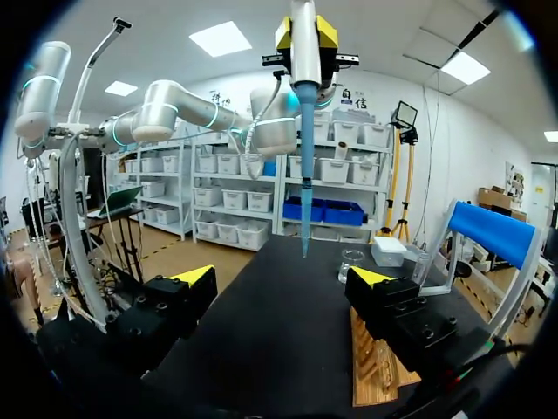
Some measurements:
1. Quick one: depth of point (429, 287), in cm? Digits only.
35.7
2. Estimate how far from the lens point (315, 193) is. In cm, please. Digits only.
242.5
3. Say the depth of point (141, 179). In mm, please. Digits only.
2700
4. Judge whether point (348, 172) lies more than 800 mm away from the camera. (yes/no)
yes
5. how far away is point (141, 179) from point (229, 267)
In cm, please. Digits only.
253.7
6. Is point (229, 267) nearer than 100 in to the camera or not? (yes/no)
yes
